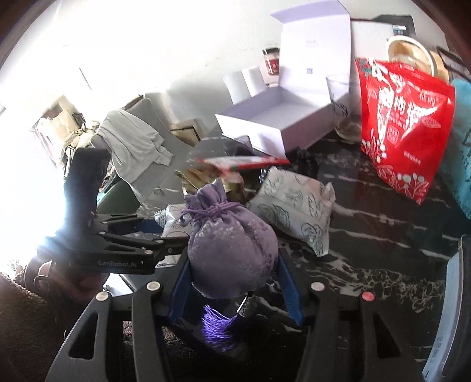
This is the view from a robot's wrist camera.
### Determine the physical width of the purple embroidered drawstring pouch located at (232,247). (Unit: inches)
2.1

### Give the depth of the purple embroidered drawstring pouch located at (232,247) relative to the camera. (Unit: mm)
98

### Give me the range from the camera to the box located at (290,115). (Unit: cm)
39.2

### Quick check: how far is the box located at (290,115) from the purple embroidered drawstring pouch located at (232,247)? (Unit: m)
0.403

